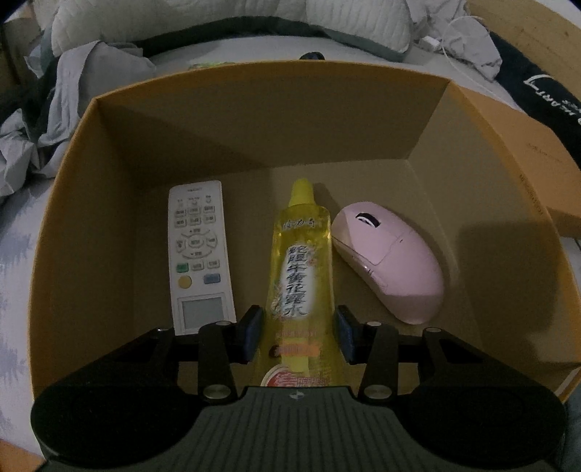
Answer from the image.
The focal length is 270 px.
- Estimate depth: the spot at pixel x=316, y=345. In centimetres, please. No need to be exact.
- 12 cm
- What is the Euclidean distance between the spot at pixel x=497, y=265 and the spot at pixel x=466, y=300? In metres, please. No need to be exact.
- 0.05 m
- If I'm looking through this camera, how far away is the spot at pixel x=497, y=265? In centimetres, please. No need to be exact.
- 17 cm
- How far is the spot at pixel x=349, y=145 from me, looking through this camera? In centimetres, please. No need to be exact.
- 23 cm
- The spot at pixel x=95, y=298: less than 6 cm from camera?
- nope
